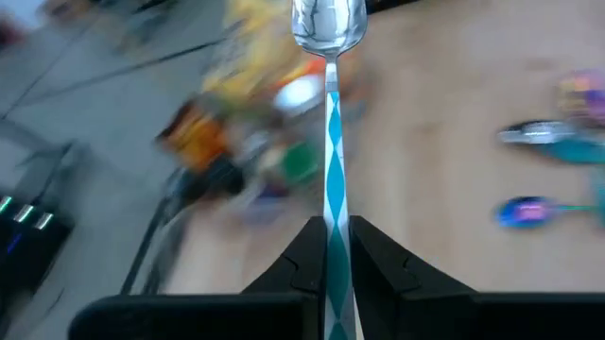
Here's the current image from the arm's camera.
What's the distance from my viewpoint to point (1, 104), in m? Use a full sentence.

The distance between the camera and point (1, 104) comes out to 3.41 m.

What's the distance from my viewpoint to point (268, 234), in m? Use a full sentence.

The distance between the camera and point (268, 234) comes out to 0.38 m.

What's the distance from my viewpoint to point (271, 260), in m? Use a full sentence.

The distance between the camera and point (271, 260) comes out to 0.36 m.

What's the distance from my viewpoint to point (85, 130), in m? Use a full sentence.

The distance between the camera and point (85, 130) comes out to 2.71 m.

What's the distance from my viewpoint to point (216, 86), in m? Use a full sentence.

The distance between the camera and point (216, 86) comes out to 0.42 m.

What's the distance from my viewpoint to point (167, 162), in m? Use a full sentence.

The distance between the camera and point (167, 162) comes out to 1.96 m.

